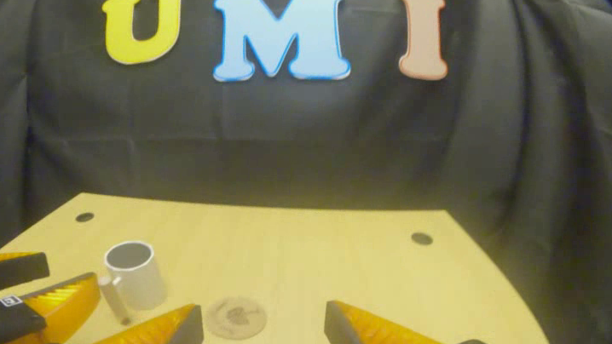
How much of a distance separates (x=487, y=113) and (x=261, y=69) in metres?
0.629

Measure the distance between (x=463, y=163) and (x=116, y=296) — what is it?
825 mm

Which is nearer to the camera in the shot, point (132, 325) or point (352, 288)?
point (132, 325)

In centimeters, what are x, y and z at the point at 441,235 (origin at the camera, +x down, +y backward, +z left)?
(16.2, -57.2, -32.5)

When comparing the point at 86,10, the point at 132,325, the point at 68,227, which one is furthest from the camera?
the point at 86,10

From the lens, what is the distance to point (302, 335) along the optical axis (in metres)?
0.316

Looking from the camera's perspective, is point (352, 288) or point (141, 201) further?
point (141, 201)

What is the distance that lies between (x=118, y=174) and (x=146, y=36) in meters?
0.523

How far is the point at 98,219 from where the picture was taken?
21.10 inches

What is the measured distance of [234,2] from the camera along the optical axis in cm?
60.0

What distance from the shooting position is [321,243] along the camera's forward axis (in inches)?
21.49

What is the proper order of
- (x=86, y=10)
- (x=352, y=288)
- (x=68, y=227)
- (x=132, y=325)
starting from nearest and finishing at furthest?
(x=132, y=325) < (x=352, y=288) < (x=68, y=227) < (x=86, y=10)

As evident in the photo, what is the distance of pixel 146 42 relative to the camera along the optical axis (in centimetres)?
63.7

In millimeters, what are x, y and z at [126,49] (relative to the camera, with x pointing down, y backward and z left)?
(-449, -638, 539)

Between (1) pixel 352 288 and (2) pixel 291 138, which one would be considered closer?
(1) pixel 352 288

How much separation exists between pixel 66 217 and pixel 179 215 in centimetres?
34.2

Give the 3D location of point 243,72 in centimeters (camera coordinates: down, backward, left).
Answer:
(-30.0, -66.7, 15.7)

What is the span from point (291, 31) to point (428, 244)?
657 mm

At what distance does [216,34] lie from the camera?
0.640 metres

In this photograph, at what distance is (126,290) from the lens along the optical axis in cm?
29.1

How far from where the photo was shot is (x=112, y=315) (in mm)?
282

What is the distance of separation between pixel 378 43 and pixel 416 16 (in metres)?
0.155

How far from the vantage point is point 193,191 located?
771mm
